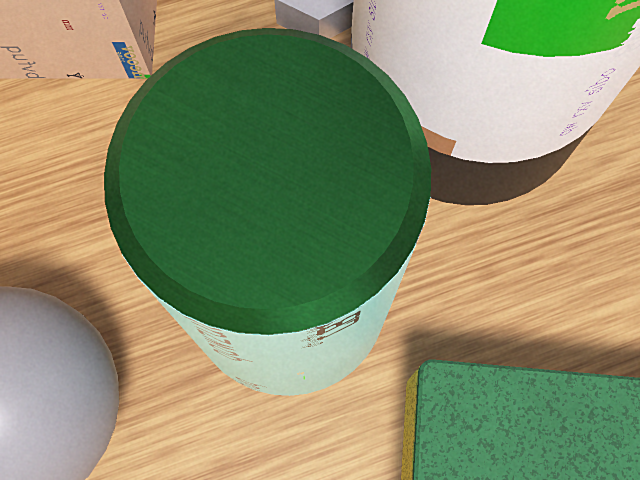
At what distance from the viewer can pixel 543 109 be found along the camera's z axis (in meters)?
0.211

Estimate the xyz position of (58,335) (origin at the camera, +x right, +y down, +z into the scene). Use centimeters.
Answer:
(-7.1, 2.6, 21.7)

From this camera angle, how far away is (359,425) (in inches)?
10.33

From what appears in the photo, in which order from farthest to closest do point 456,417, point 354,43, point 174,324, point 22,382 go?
point 174,324, point 354,43, point 456,417, point 22,382

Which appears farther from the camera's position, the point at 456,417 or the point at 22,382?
the point at 456,417

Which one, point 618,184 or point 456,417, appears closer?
point 456,417

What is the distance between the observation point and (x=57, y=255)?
279 millimetres

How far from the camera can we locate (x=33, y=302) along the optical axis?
22.2 centimetres

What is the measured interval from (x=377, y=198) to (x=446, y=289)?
4.99 inches

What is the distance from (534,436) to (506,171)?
82mm

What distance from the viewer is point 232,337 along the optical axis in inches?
6.28

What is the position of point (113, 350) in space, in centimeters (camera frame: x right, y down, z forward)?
(-6.9, 3.7, 26.9)

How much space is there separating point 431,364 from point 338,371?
2.7cm

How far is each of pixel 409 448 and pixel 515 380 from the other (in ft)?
0.125

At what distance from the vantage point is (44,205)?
284 millimetres

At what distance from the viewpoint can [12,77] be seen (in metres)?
0.297

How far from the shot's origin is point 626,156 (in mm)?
290
